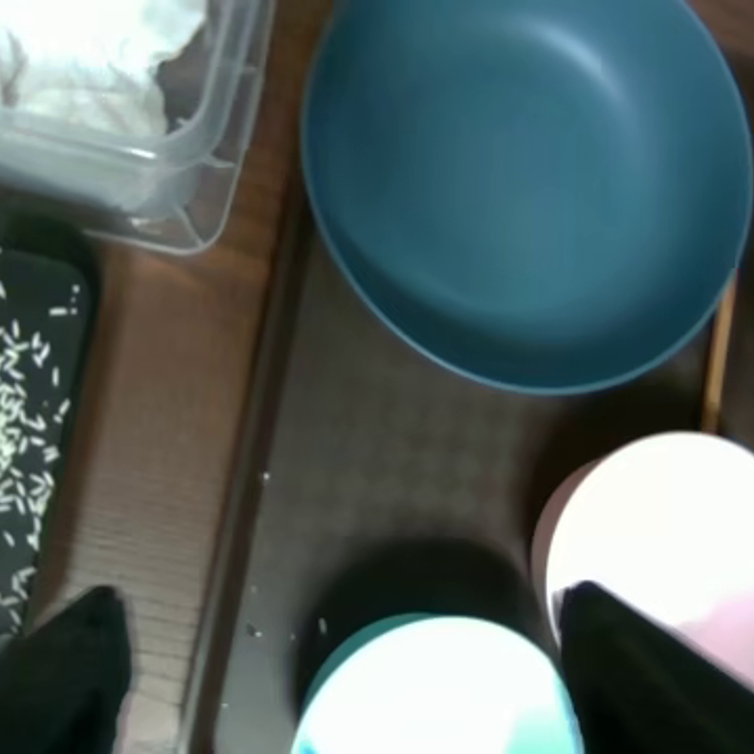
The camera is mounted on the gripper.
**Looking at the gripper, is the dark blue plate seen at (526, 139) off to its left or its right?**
The side of the gripper that the dark blue plate is on is the right.

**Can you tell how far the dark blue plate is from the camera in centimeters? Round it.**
In camera coordinates, the dark blue plate has a depth of 33 cm.

